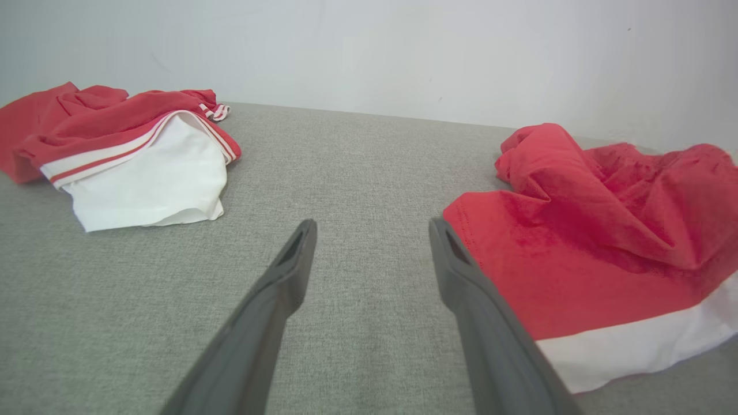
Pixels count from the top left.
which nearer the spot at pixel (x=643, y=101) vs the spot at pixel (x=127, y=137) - the spot at pixel (x=127, y=137)
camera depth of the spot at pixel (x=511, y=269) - 7.9 in
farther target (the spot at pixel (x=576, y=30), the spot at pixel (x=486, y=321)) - the spot at pixel (x=576, y=30)
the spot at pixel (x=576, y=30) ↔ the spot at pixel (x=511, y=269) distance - 26.2 in
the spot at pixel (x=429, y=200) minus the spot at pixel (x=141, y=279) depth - 3.4 in
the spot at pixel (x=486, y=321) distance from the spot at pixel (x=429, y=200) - 7.9 in
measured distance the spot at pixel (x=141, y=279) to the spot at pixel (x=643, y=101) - 40.8 in
